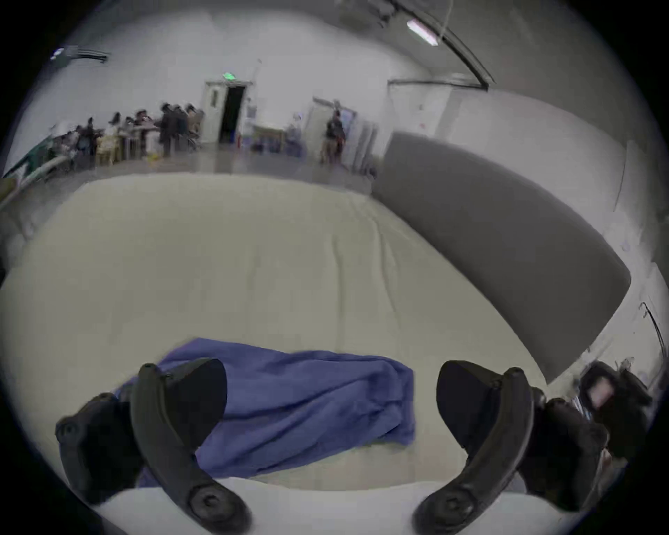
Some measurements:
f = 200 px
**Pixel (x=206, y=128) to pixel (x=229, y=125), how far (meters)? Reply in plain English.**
Roughly 0.81 m.

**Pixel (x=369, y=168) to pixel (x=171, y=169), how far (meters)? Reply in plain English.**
Roughly 6.18 m.

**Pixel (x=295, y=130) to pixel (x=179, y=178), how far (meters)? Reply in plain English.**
Roughly 5.97 m.

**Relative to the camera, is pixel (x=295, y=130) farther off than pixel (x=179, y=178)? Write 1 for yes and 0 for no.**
1

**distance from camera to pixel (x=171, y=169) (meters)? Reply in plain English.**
2.35 m, roughly.

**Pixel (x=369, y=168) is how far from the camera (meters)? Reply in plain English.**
Roughly 6.58 m from the viewpoint.

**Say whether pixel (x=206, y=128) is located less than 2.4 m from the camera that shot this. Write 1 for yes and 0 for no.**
0

